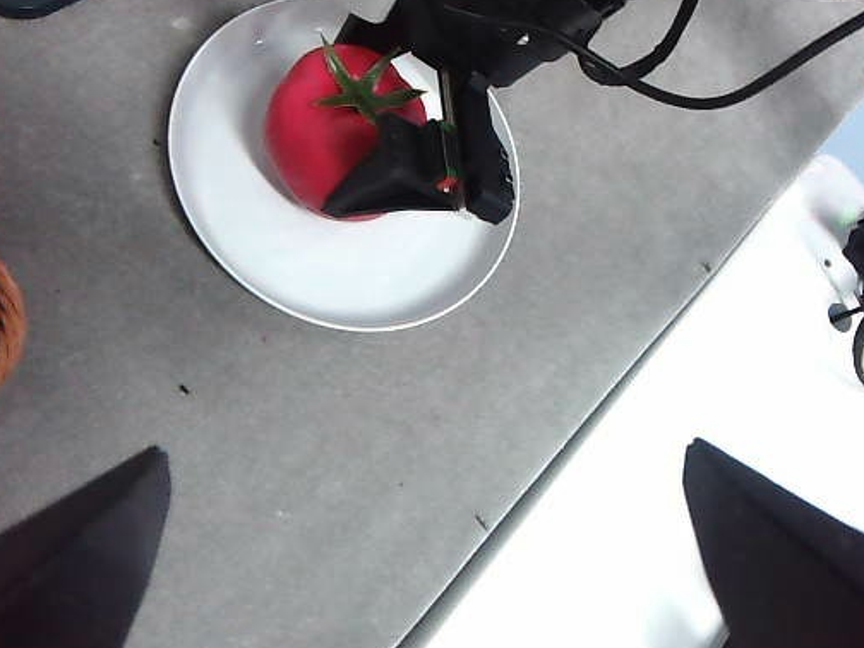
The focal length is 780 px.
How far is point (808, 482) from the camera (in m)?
0.47
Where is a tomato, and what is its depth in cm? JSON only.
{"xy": [319, 129], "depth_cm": 35.5}
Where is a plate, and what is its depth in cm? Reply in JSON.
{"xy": [395, 271], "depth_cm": 40.8}
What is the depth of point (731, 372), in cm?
47.3
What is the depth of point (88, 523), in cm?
9.7
